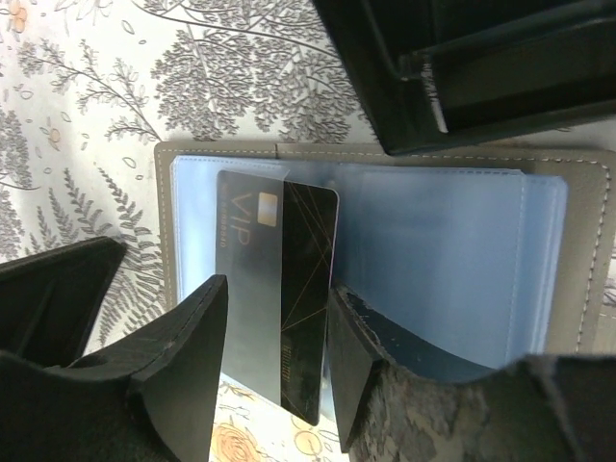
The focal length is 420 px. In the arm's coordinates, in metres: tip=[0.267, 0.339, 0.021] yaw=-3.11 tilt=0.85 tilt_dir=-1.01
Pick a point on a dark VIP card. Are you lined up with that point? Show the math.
Dark VIP card: at (277, 214)
Where the gripper would land, going straight down: (275, 286)
Gap right in the image ≈ 0.002 m
Gap up in the image ≈ 0.027 m
Image right, in the arm's axes = (cos(yaw), sin(yaw)) = (cos(-3.11), sin(-3.11)) = (-1.000, -0.032)
Image up, in the arm's axes = (-sin(yaw), cos(yaw)) = (0.032, -1.000)
Move = gap right * image right + gap up * image up = 0.002 * (-1.000, -0.032) + 0.027 * (0.032, -1.000) = (-0.001, -0.027) m
Target = tip + move = (0.267, 0.339) + (-0.001, -0.027) = (0.266, 0.312) m
Length of the move = sqrt((-0.001)^2 + (-0.027)^2) = 0.027 m
Lined up (within 0.02 m)? 0.027 >= 0.02, so no
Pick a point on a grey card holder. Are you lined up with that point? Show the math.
Grey card holder: at (592, 170)
Where the gripper would land, going straight down: (275, 286)
Gap right in the image ≈ 0.090 m
Gap up in the image ≈ 0.041 m
Image right, in the arm's axes = (cos(yaw), sin(yaw)) = (cos(-3.11), sin(-3.11)) = (-1.000, -0.032)
Image up, in the arm's axes = (-sin(yaw), cos(yaw)) = (0.032, -1.000)
Move = gap right * image right + gap up * image up = 0.090 * (-1.000, -0.032) + 0.041 * (0.032, -1.000) = (-0.089, -0.044) m
Target = tip + move = (0.267, 0.339) + (-0.089, -0.044) = (0.178, 0.295) m
Length of the move = sqrt((-0.089)^2 + (-0.044)^2) = 0.099 m
Lined up (within 0.02 m)? 0.099 >= 0.02, so no
